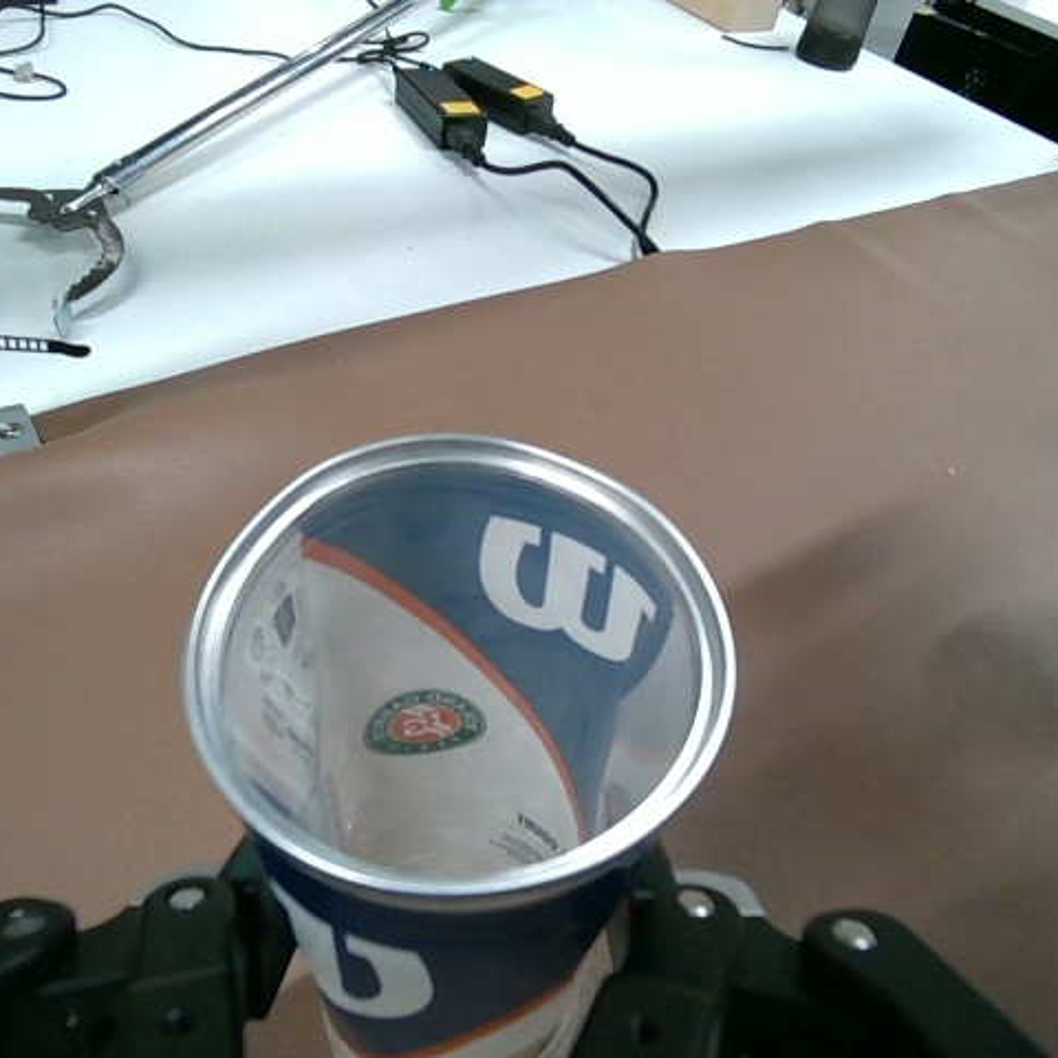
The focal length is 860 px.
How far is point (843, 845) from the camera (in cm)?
33.7
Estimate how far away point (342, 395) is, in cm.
47.1
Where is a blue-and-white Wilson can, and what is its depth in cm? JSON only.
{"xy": [459, 666], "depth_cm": 16.1}
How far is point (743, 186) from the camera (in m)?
0.772
